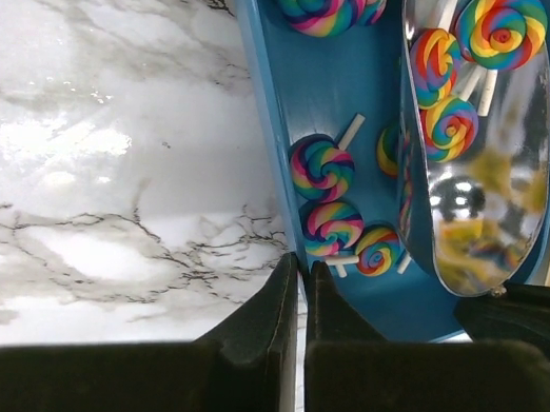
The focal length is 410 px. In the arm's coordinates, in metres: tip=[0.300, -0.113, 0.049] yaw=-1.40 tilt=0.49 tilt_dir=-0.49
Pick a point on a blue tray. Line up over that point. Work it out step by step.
Blue tray: pixel (312, 81)
Where the gripper would land: (287, 223)
Gap right in the picture ~ 0.011 m
Gap up in the picture ~ 0.060 m
Picture right, in the arm's axes = (cos(yaw), sin(yaw)) = (cos(-1.40), sin(-1.40)) = (0.170, -0.985)
Picture up, in the arm's axes = (-sin(yaw), cos(yaw)) = (0.985, 0.170)
Move = gap right * picture right + gap up * picture up = 0.011 * (0.170, -0.985) + 0.060 * (0.985, 0.170) = (0.061, -0.001) m
Target = tip + move = (0.300, -0.113) + (0.061, -0.001) = (0.361, -0.114) m
Distance to move = sqrt(0.061**2 + (-0.001)**2) = 0.061 m
Lined up before moving (within 0.02 m)? 0.061 >= 0.02, so no
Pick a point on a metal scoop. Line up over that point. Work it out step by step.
Metal scoop: pixel (471, 210)
Where the gripper would land: (287, 223)
Gap right in the picture ~ 0.062 m
Gap up in the picture ~ 0.017 m
Picture right, in the arm's axes = (cos(yaw), sin(yaw)) = (cos(-1.40), sin(-1.40)) = (0.170, -0.985)
Picture up, in the arm's axes = (-sin(yaw), cos(yaw)) = (0.985, 0.170)
Move = gap right * picture right + gap up * picture up = 0.062 * (0.170, -0.985) + 0.017 * (0.985, 0.170) = (0.027, -0.058) m
Target = tip + move = (0.300, -0.113) + (0.027, -0.058) = (0.327, -0.171) m
Distance to move = sqrt(0.027**2 + (-0.058)**2) = 0.064 m
Lined up before moving (within 0.02 m)? 0.064 >= 0.02, so no
